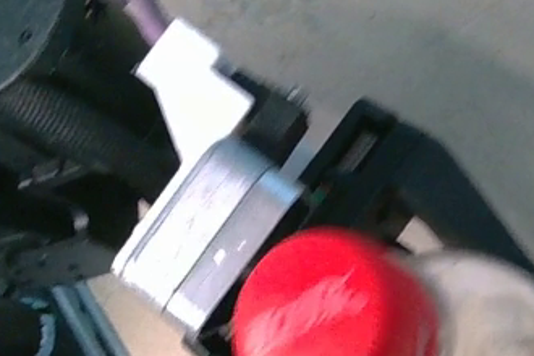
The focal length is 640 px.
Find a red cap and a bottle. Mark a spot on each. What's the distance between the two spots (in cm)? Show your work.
Red cap: pixel (335, 326), depth ≈ 10.4 cm
Bottle: pixel (392, 322), depth ≈ 10.3 cm
Offset in the image plane ≈ 0.9 cm
Depth offset = 10.4 - 10.3 = 0.1 cm
Distance = √(offset in the image plane² + depth offset²) = √(0.9² + 0.1²) = 0.9 cm
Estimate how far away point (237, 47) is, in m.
0.492
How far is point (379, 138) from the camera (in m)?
0.199
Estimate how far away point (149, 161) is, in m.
0.212
